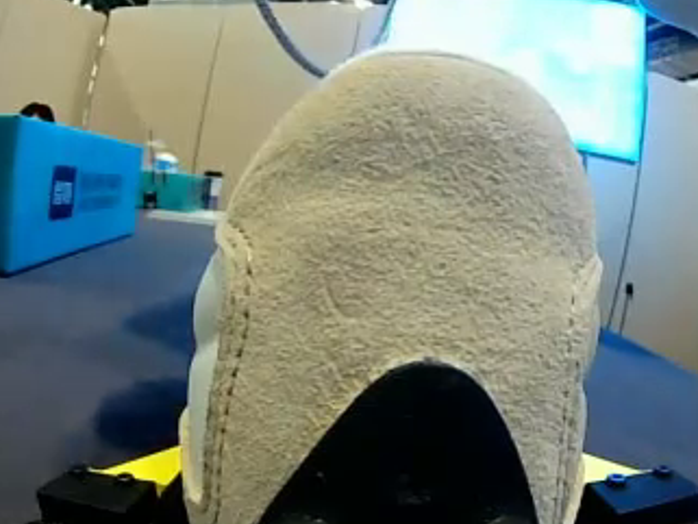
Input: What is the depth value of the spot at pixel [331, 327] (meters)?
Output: That's 0.071 m.
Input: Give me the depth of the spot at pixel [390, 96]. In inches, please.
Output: Maybe 3.1 in.
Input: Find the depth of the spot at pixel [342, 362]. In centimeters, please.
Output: Estimated at 6.9 cm.
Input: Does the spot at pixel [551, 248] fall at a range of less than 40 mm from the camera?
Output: No
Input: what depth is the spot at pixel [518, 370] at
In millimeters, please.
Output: About 71 mm.
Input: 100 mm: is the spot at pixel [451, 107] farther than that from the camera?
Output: No
